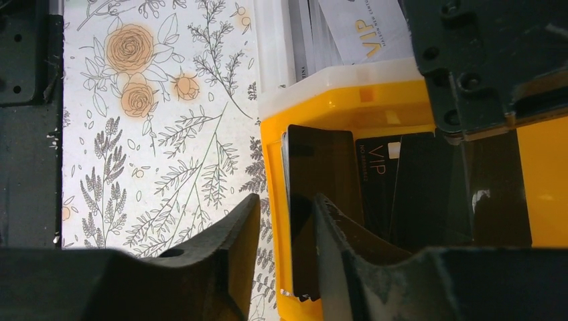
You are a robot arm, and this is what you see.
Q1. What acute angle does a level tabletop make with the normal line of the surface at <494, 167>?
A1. approximately 85°

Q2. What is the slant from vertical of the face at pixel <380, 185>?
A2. approximately 86°

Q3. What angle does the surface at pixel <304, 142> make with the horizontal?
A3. approximately 42°

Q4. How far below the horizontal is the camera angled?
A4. approximately 84°

